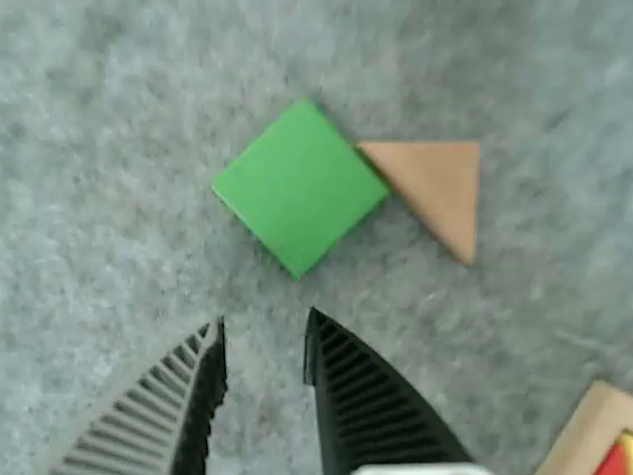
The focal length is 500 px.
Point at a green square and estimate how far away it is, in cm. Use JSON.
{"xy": [300, 186], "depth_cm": 13.5}
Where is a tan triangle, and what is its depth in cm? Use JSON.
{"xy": [435, 175], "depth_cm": 14.0}
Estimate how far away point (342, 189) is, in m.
0.136
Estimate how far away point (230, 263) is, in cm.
14.6
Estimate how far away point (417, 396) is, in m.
0.098
